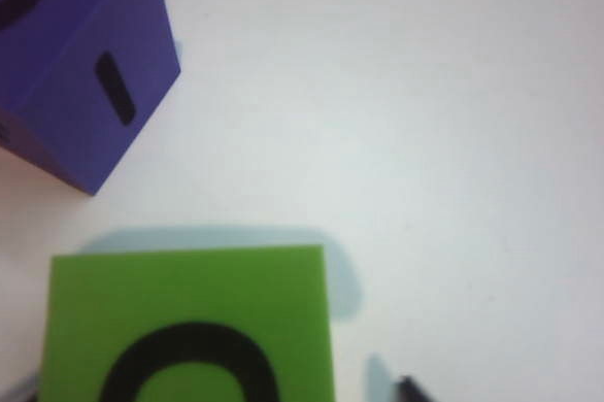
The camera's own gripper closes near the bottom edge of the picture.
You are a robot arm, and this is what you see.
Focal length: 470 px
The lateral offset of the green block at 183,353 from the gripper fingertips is 0.8 cm left.
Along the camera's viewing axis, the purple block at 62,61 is 9.9 cm out.
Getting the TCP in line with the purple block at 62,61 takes 3.8 cm left and 5.7 cm up.
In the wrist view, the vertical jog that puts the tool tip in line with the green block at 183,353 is 1.7 cm up.
